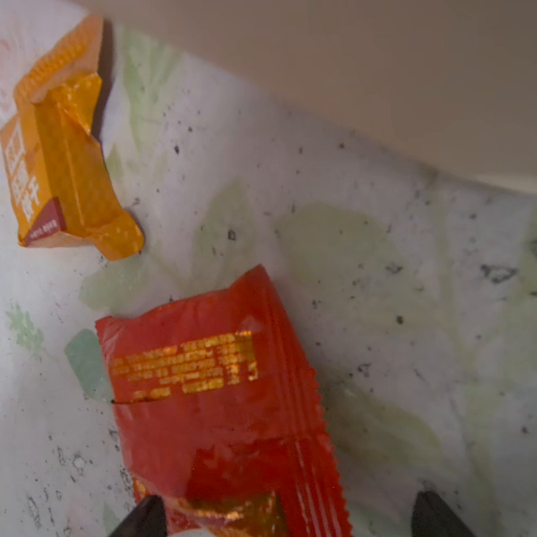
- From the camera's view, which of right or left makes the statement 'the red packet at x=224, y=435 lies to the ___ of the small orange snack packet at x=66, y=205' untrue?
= left
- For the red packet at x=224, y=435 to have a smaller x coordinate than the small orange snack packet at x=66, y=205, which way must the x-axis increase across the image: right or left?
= left
